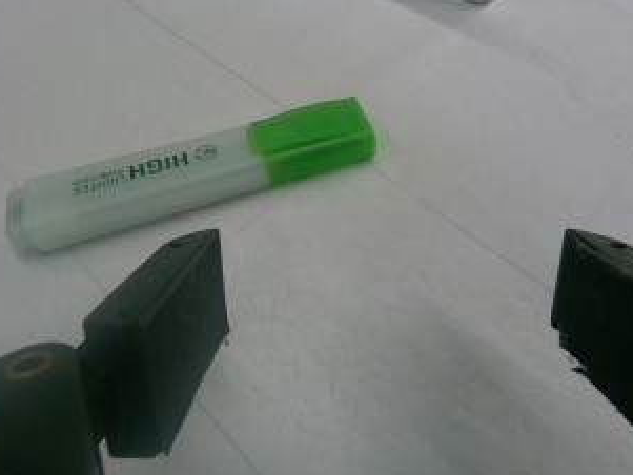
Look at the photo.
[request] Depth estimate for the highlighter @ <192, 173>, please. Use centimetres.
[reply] 15.4
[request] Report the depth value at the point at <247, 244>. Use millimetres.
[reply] 155
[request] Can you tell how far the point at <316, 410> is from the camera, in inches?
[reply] 5.0
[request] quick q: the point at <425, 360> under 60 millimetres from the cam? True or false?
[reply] False
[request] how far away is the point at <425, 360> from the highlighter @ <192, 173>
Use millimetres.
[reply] 95
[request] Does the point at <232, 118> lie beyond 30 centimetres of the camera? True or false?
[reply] False
